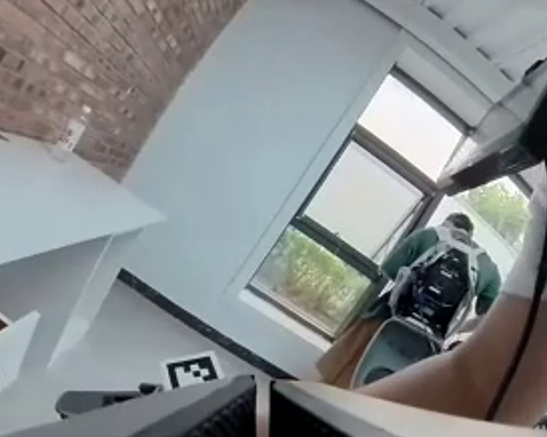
(1) Can you tell me whether the spot at pixel [377, 355] or the spot at pixel [293, 283] is closer to the camera?
Solution: The spot at pixel [377, 355]
(2) If you stretched a string from the spot at pixel [293, 283] straight to the spot at pixel [507, 235], how long would it be (m)?
Solution: 2.11 m
(3) Tell me the distance from the camera to the spot at pixel [507, 235]. Answer in m.
Solution: 2.50 m
(4) Camera-wise, the spot at pixel [493, 257] or the spot at pixel [209, 119], which is closer?
Solution: The spot at pixel [209, 119]
(5) Report the depth value at the spot at pixel [333, 183]. Answer in m.
Solution: 2.46 m
(6) What is the Euclidean distance between the spot at pixel [209, 119] and the spot at pixel [493, 257] (m)?
Solution: 2.77 m
(7) What's the depth to the spot at pixel [533, 183] (m)?
Solution: 2.41 m
(8) Let me check the distance from the spot at pixel [533, 183] to the spot at pixel [377, 355]. Answer in m.
Solution: 2.57 m
